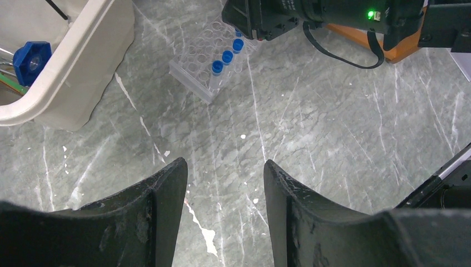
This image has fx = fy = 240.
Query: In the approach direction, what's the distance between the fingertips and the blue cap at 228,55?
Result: 0.174 metres
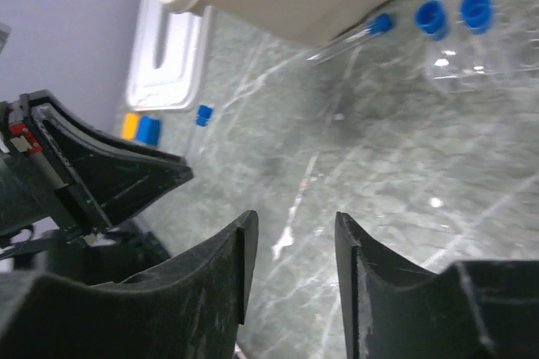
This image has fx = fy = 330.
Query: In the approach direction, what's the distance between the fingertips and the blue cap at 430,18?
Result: 0.077 metres
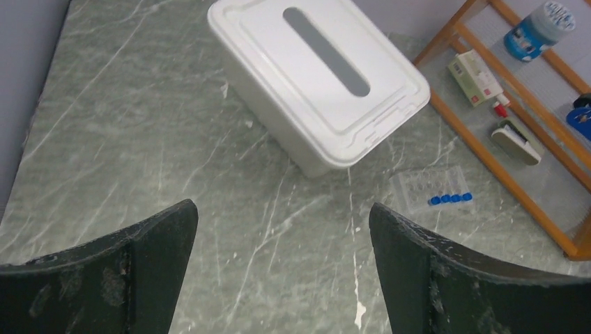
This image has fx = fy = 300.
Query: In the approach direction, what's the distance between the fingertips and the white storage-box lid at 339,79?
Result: 0.269 metres
